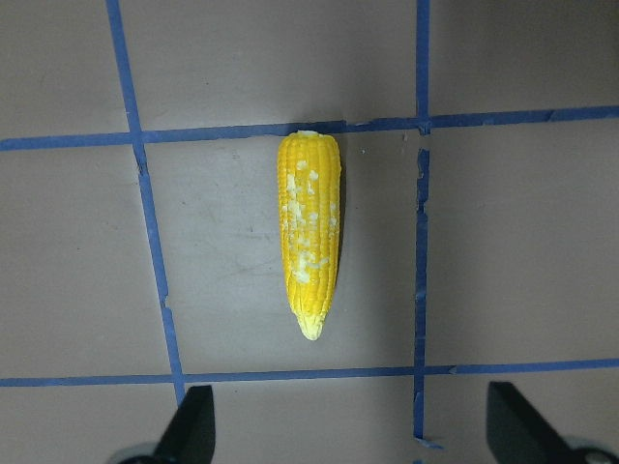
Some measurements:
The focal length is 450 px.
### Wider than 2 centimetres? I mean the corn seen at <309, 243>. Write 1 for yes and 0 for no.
1

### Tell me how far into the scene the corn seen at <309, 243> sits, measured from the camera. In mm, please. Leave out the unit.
356

